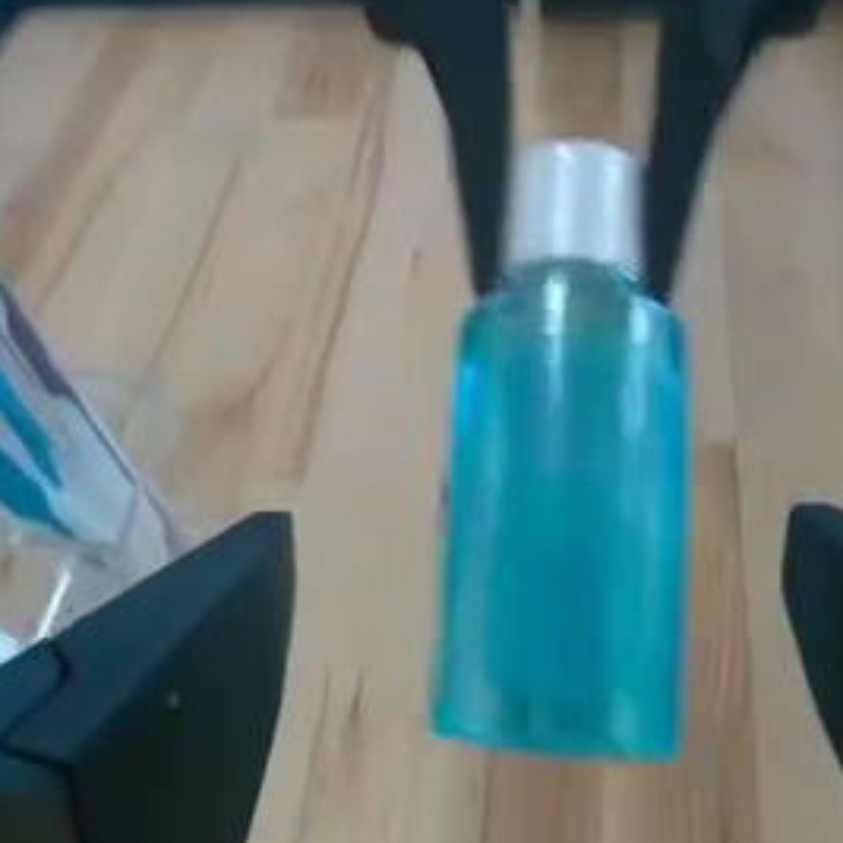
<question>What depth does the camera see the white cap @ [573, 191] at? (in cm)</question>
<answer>15.8 cm</answer>
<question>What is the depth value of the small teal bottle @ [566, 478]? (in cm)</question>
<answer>14.5 cm</answer>
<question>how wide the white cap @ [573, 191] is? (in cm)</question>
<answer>2.0 cm</answer>
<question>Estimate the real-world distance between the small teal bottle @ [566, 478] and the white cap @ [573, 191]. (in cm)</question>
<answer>4.5 cm</answer>
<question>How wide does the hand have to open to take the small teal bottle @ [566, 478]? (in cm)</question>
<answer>3.5 cm</answer>
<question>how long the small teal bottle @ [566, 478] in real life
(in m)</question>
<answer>0.091 m</answer>
